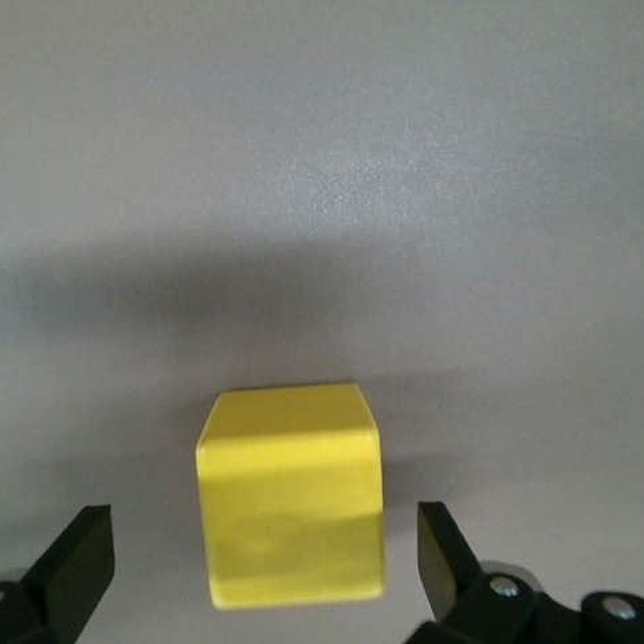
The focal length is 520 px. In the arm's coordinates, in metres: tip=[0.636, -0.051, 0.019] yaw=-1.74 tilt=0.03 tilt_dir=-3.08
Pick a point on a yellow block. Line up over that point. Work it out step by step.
Yellow block: at (286, 455)
Spot straight below the gripper: (265, 513)
Error right in the image ≈ 0.007 m
Error up in the image ≈ 0.028 m
Image right, in the arm's axes = (cos(yaw), sin(yaw)) = (cos(-1.74), sin(-1.74)) = (-0.168, -0.986)
Image up, in the arm's axes = (-sin(yaw), cos(yaw)) = (0.986, -0.168)
Move = error right × image right + error up × image up = 0.007 × (-0.168, -0.986) + 0.028 × (0.986, -0.168) = (0.026, -0.012) m
New position = tip + move = (0.636, -0.051) + (0.026, -0.012) = (0.662, -0.063) m
Distance to move = √(0.026² + (-0.012)²) = 0.029 m
Lined up before moving (within 0.02 m)? 0.029 ≥ 0.02, so no
